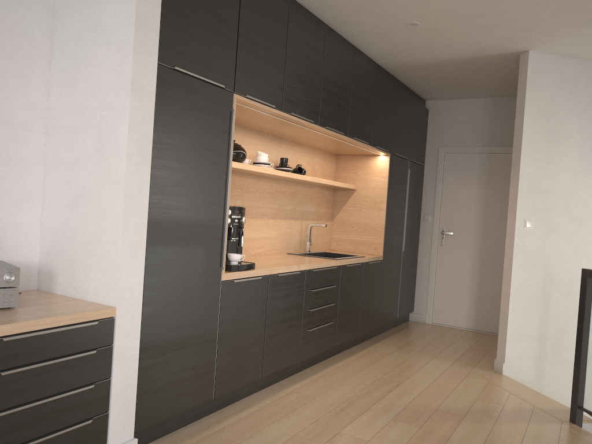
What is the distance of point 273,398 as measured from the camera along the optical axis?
3.38 meters

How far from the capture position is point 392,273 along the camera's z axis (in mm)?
5531

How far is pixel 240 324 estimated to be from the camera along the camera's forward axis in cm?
317

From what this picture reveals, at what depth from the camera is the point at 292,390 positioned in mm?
3555

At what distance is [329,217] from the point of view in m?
5.44

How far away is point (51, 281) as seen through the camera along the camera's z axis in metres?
2.57

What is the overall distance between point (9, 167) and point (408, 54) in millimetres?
3394

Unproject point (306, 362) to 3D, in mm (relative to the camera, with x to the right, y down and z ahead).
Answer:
(80, 1115, 4060)

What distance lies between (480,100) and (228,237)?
13.2 feet

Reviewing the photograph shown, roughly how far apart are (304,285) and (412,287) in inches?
107

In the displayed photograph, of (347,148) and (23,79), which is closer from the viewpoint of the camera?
(23,79)

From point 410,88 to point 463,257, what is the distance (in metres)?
2.04

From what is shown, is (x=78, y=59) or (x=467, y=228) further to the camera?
(x=467, y=228)

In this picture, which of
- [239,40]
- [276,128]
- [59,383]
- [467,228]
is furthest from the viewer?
[467,228]

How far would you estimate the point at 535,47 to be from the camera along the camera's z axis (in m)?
4.14

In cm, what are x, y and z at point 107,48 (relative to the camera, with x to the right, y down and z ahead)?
(-88, -81, 239)

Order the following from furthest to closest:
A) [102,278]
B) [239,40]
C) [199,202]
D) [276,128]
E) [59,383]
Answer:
[276,128] → [239,40] → [199,202] → [102,278] → [59,383]

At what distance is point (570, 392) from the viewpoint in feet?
14.6

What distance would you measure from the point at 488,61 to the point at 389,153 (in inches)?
48.6

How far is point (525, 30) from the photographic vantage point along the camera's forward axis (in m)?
3.82

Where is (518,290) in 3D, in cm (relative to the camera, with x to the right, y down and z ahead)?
(186, 57, 429)

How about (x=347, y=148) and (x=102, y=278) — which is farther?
(x=347, y=148)

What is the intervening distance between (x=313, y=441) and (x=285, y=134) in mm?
2441
